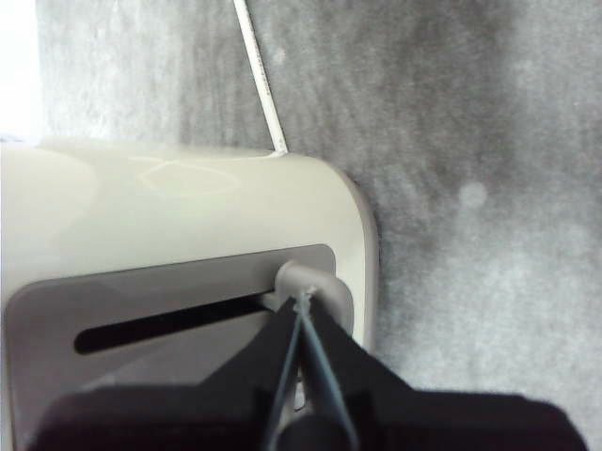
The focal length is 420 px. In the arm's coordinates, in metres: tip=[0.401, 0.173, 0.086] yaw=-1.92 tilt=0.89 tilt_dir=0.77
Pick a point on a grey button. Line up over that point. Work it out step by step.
Grey button: pixel (307, 282)
Where the gripper would land: (456, 278)
Offset right in the image: about -0.016 m
Offset up in the image: about 0.004 m
Image right, in the arm's axes = (cos(yaw), sin(yaw)) = (cos(-1.92), sin(-1.92)) = (-0.342, -0.940)
Image up, in the arm's axes = (-sin(yaw), cos(yaw)) = (0.940, -0.342)
Move = offset right * image right + offset up * image up = -0.016 * (-0.342, -0.940) + 0.004 * (0.940, -0.342) = (0.009, 0.014) m
Goal = tip + move = (0.401, 0.173) + (0.009, 0.014) = (0.410, 0.187) m
Distance to move = sqrt(0.009^2 + 0.014^2) = 0.017 m
Lined up to begin with (within 0.02 m)? 0.017 < 0.02, so yes
